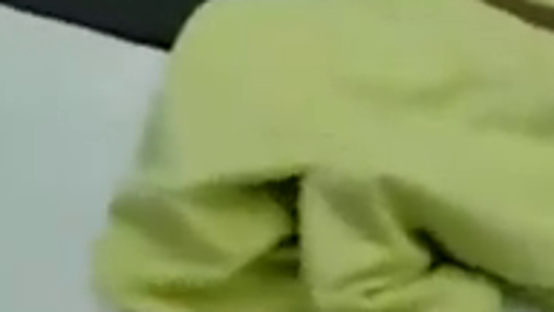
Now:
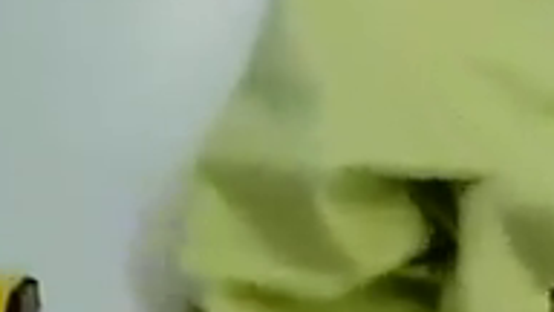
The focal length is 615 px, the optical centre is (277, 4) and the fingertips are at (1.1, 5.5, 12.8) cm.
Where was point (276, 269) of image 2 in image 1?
[173, 268]
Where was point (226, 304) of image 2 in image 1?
[138, 299]
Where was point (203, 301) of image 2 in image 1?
[125, 302]
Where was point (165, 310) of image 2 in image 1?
out of view
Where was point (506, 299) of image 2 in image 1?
[340, 251]
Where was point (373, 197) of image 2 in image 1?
[233, 202]
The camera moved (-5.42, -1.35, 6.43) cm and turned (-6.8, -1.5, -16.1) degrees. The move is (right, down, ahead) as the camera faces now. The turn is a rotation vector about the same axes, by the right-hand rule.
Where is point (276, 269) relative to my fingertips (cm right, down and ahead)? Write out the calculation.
Same point in image 1: (173, 268)
Lens distortion: too large to triangulate
Estimated depth ~ 15.7 cm
Right of the camera ~ 0.0 cm
Down from the camera ~ 7.2 cm
From the fingertips = (right, down, depth) - fingertips = (0.0, 7.2, 15.7) - (1.1, 5.5, 12.8) = (-1.1, 1.7, 2.9) cm
Between the fingers? no
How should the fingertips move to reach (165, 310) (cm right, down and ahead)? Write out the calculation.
Same point in image 1: out of view, so can't triangulate
Estimated depth ~ 17.8 cm
Right of the camera ~ -3.6 cm
Down from the camera ~ 9.8 cm
From the fingertips = (right, down, depth) - fingertips = (-3.6, 9.8, 17.8) - (1.1, 5.5, 12.8) = (-4.7, 4.3, 5.0) cm
Between the fingers? no
